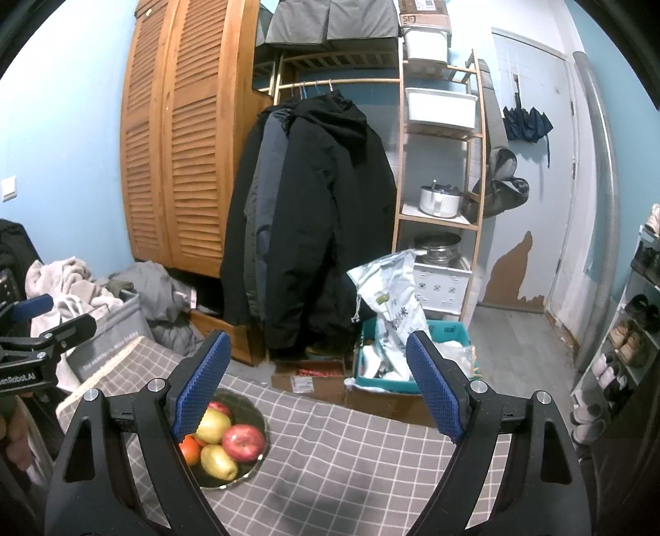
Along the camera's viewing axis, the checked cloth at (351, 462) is 36.6 centimeters out.
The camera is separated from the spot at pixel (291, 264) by 65.8 centimeters.
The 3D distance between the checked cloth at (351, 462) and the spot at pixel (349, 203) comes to 62.3 centimeters.
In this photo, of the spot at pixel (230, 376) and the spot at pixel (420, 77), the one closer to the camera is the spot at pixel (230, 376).
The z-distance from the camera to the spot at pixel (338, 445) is 39.7 centimeters.
